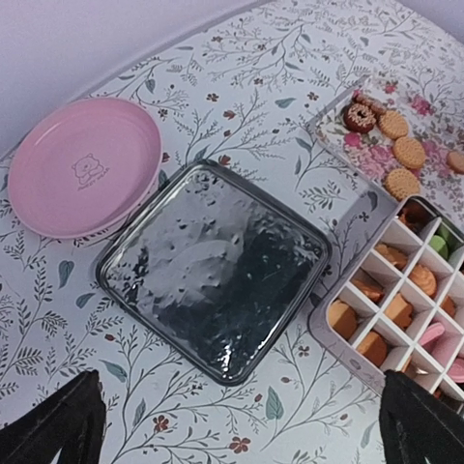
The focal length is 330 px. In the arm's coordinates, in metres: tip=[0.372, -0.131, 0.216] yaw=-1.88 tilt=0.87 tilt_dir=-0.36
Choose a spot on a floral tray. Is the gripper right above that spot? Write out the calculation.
Floral tray: pixel (454, 193)
Where the gripper would land: (228, 376)
Error right in the image ≈ 0.303 m
Error up in the image ≈ 0.207 m
Image right, in the arm's axes = (cos(yaw), sin(yaw)) = (cos(-1.88), sin(-1.88)) = (-0.304, -0.953)
Image up, in the arm's axes = (-sin(yaw), cos(yaw)) = (0.953, -0.304)
Move = error right · image right + error up · image up = 0.303 · (-0.304, -0.953) + 0.207 · (0.953, -0.304) = (0.105, -0.352) m
New position = tip + move = (0.372, -0.131) + (0.105, -0.352) = (0.477, -0.483) m
Length of the move = √(0.105² + (-0.352)²) = 0.367 m
Lined up (within 0.02 m)? 0.367 ≥ 0.02, so no
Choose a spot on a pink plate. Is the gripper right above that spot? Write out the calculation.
Pink plate: pixel (85, 166)
Where the gripper would land: (228, 376)
Error right in the image ≈ -0.176 m
Error up in the image ≈ 0.225 m
Image right, in the arm's axes = (cos(yaw), sin(yaw)) = (cos(-1.88), sin(-1.88)) = (-0.304, -0.953)
Image up, in the arm's axes = (-sin(yaw), cos(yaw)) = (0.953, -0.304)
Move = error right · image right + error up · image up = -0.176 · (-0.304, -0.953) + 0.225 · (0.953, -0.304) = (0.268, 0.099) m
New position = tip + move = (0.372, -0.131) + (0.268, 0.099) = (0.640, -0.032) m
Length of the move = √(0.268² + 0.099²) = 0.286 m
Lined up (within 0.02 m)? 0.286 ≥ 0.02, so no
